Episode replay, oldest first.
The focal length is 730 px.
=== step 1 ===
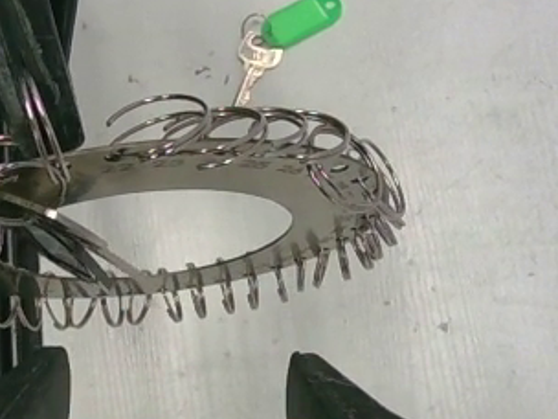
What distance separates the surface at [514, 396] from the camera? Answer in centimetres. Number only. 37.4
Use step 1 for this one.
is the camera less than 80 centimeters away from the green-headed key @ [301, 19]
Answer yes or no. Yes.
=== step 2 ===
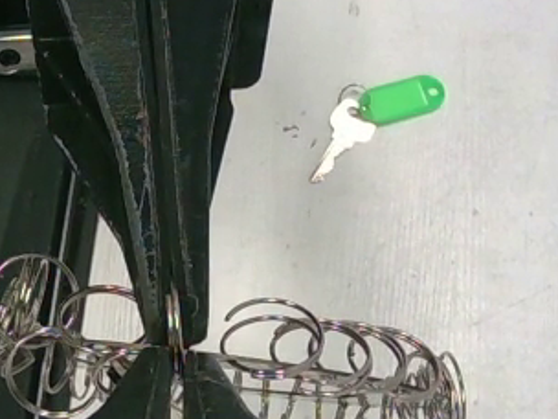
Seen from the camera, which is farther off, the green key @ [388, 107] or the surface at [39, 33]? green key @ [388, 107]
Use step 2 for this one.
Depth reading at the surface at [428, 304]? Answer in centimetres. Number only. 40.2
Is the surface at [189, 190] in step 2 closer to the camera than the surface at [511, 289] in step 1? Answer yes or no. Yes.
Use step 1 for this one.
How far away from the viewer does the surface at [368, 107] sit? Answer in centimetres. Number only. 42.3
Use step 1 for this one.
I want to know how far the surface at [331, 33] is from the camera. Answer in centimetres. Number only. 43.6
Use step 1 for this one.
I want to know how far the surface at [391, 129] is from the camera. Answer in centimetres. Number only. 41.8
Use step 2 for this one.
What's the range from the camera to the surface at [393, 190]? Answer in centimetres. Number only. 42.0
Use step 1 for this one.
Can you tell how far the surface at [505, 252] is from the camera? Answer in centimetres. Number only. 39.4
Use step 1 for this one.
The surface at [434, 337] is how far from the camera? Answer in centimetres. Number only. 38.5
